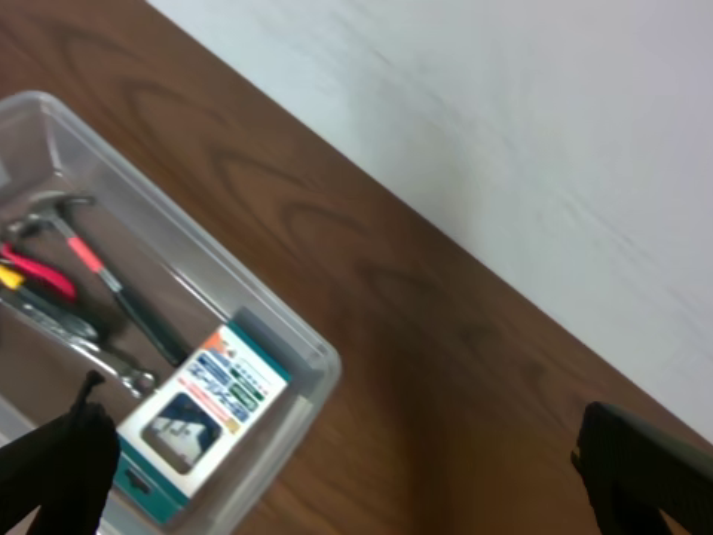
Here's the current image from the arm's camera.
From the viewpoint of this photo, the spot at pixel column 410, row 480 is 46 cm away.
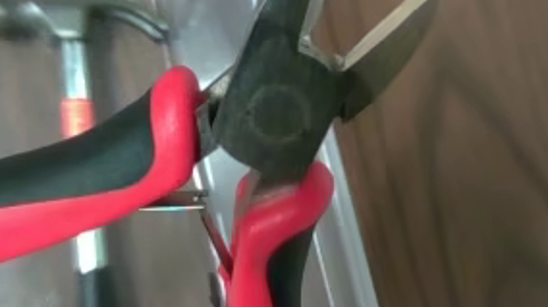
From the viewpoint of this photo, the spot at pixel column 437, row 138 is 28 cm away.
